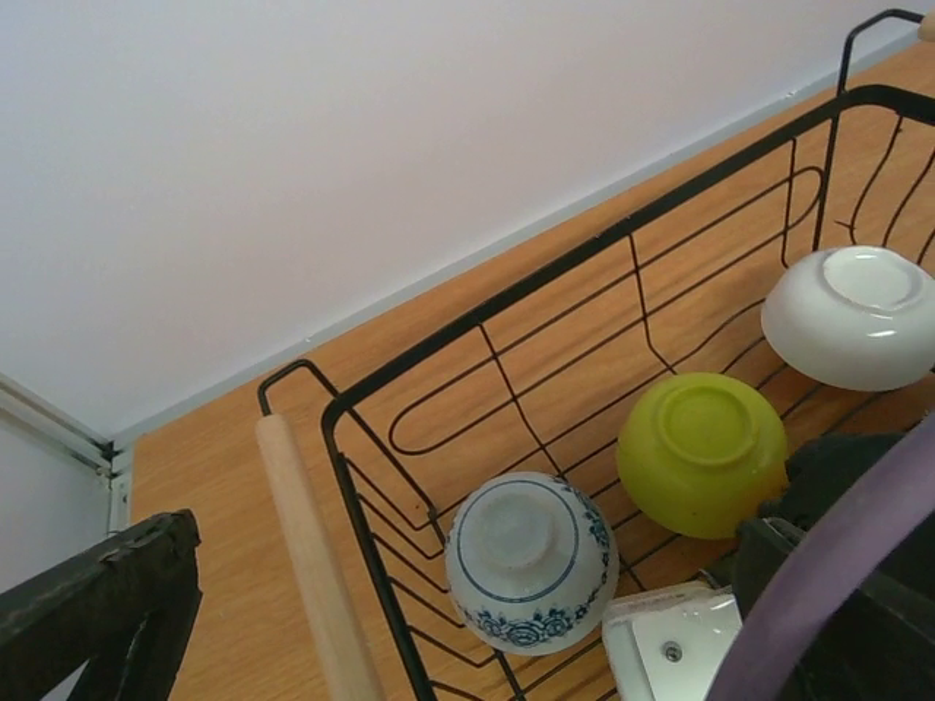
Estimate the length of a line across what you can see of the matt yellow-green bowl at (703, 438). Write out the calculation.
Real size ≈ 10.4 cm
Edge pixels: (644, 510), (760, 395)
Apparent size = √((760 - 644)² + (510 - 395)²) = 163 px
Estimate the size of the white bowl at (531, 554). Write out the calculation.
Real size ≈ 10.8 cm
Edge pixels: (505, 651), (557, 479)
Apparent size = √((557 - 505)² + (651 - 479)²) = 180 px
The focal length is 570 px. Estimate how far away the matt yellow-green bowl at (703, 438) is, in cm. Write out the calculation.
Depth = focal length × real size / apparent size = 570 × 10.4 / 163 = 36.4 cm
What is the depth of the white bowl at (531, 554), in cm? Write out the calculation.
Depth = focal length × real size / apparent size = 570 × 10.8 / 180 = 34.2 cm
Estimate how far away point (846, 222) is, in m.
0.503
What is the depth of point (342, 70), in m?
0.461
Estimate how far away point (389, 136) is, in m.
0.514
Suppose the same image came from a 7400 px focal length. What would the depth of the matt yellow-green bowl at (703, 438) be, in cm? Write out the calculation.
Depth = focal length × real size / apparent size = 7400 × 10.4 / 163 = 472.1 cm
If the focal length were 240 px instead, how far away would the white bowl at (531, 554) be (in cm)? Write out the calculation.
Depth = focal length × real size / apparent size = 240 × 10.8 / 180 = 14.4 cm
